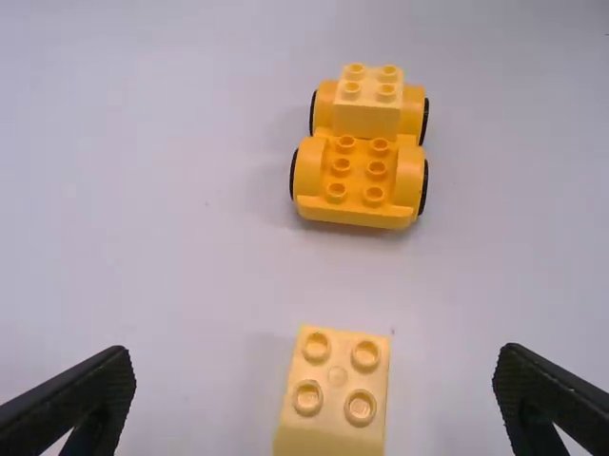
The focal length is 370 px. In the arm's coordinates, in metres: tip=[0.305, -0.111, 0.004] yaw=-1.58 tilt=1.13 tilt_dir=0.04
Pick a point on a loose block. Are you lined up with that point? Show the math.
Loose block: pixel (333, 440)
Where the gripper would land if lowered vertically: (322, 393)
Gap right in the image: about 0.003 m
Gap up in the image: about -0.013 m
Image right, in the arm's axes = (cos(yaw), sin(yaw)) = (cos(-1.58), sin(-1.58)) = (-0.009, -1.000)
Image up, in the arm's axes = (-sin(yaw), cos(yaw)) = (1.000, -0.009)
Move = gap right * image right + gap up * image up = 0.003 * (-0.009, -1.000) + (-0.013) * (1.000, -0.009) = (-0.013, -0.003) m
Goal = tip + move = (0.305, -0.111) + (-0.013, -0.003) = (0.292, -0.114) m
Distance to move = sqrt((-0.013)^2 + (-0.003)^2) = 0.013 m
Lined up (within 0.02 m)? 0.013 < 0.02, so yes
